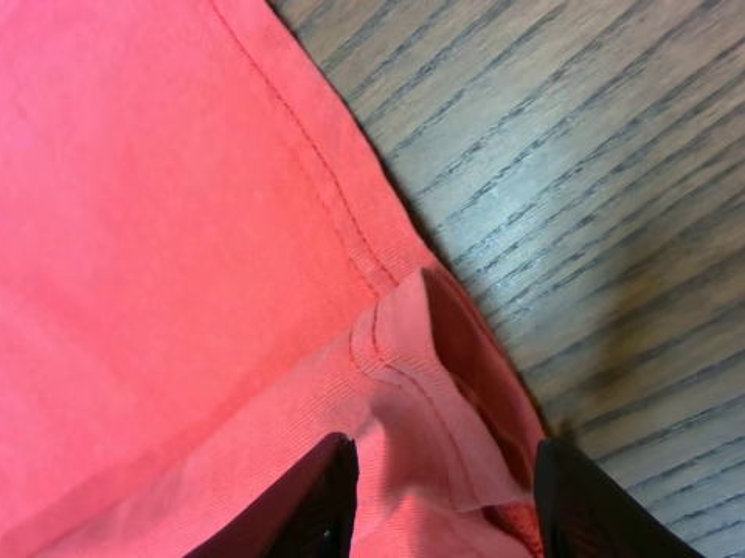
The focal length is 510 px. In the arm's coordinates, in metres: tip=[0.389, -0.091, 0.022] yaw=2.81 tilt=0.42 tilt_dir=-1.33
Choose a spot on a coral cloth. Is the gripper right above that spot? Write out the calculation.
Coral cloth: pixel (211, 310)
Spot straight below the gripper: (453, 444)
Error right in the picture ~ -0.076 m
Error up in the picture ~ 0.021 m
Picture right, in the arm's axes = (cos(yaw), sin(yaw)) = (cos(2.81), sin(2.81)) = (-0.946, 0.326)
Picture up, in the arm's axes = (-sin(yaw), cos(yaw)) = (-0.326, -0.946)
Move = error right * picture right + error up * picture up = -0.076 * (-0.946, 0.326) + 0.021 * (-0.326, -0.946) = (0.065, -0.045) m
Target = tip + move = (0.389, -0.091) + (0.065, -0.045) = (0.454, -0.136) m
Length of the move = sqrt(0.065**2 + (-0.045)**2) = 0.079 m
Lined up (within 0.02 m)? 0.079 >= 0.02, so no
